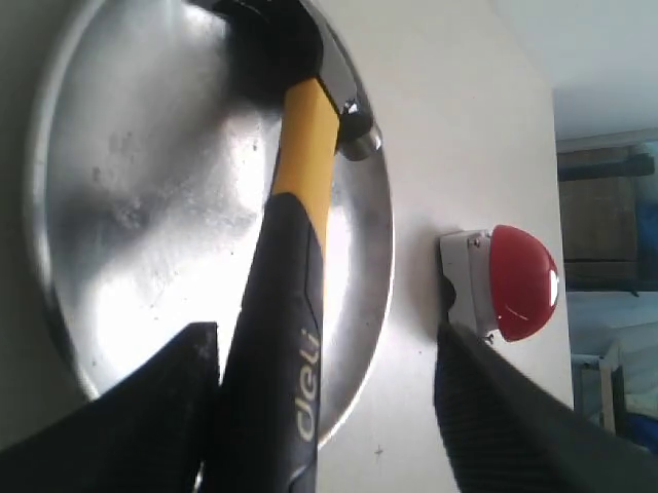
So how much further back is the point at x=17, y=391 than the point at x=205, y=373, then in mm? 26 mm
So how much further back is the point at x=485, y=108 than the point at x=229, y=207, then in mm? 342 mm
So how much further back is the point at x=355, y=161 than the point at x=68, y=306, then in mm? 139 mm
